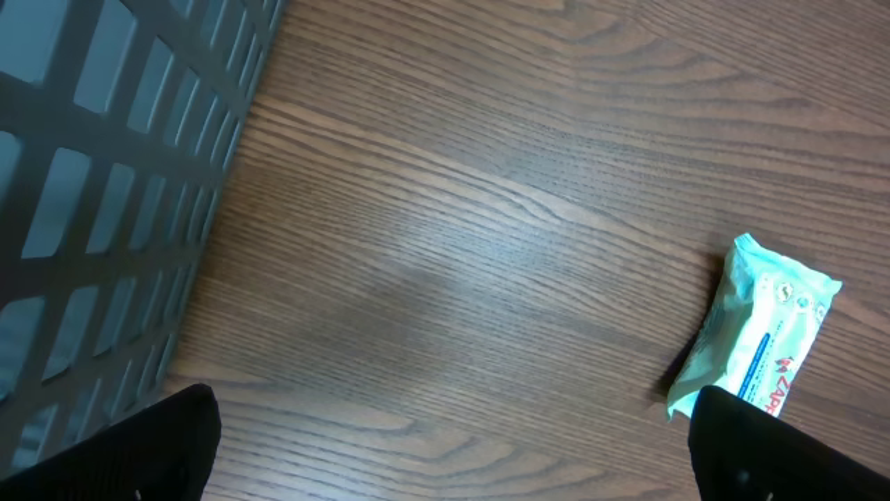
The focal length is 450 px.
Along the camera's viewing axis, the packet is 273 mm out.
The left/right gap between the gripper fingers and the packet measures 198 mm right.
